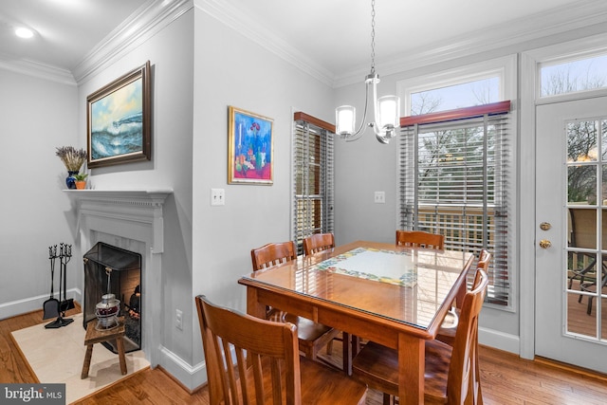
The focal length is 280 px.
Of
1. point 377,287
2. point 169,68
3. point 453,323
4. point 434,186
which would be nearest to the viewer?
point 377,287

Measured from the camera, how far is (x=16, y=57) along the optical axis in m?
2.75

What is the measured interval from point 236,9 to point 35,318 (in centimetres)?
353

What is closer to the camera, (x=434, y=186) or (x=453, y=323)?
(x=453, y=323)

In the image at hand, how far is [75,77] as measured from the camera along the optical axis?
10.4 ft

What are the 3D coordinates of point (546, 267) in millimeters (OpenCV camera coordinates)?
(1909, 514, 2197)

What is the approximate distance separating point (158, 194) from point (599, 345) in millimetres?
3330

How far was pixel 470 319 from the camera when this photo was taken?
3.16ft

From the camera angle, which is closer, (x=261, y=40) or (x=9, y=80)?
(x=261, y=40)

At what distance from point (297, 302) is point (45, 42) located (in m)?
3.21

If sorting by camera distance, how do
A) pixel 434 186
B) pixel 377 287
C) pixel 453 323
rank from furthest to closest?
pixel 434 186 → pixel 453 323 → pixel 377 287

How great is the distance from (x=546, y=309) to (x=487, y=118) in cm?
161

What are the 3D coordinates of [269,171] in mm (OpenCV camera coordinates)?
(-295, -274, 2451)

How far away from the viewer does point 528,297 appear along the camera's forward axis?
89.0 inches

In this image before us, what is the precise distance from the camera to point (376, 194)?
3.04 meters

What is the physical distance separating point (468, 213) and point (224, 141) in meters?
2.18

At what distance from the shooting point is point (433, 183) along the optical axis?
2.68 m

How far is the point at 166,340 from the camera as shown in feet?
6.85

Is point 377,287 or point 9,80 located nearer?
point 377,287

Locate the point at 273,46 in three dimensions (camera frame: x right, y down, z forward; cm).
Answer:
(-26, -137, 245)

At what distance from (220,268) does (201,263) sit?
0.56ft

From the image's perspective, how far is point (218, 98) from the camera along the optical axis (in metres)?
1.99

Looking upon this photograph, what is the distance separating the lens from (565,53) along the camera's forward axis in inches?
84.4
